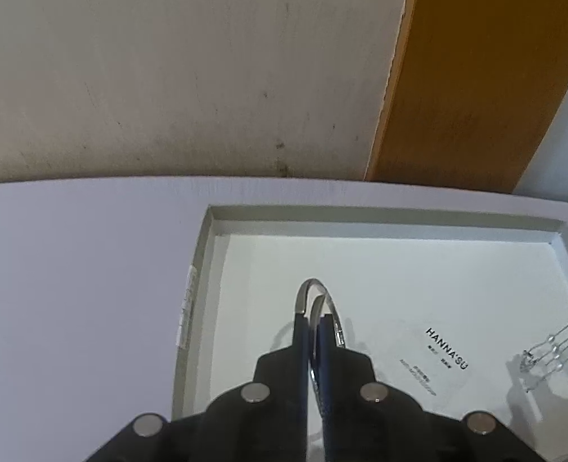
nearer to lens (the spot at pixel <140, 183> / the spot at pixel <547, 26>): The spot at pixel <547, 26>.
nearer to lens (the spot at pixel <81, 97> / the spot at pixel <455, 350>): The spot at pixel <455, 350>.
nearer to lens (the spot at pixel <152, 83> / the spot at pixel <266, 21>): The spot at pixel <266, 21>.
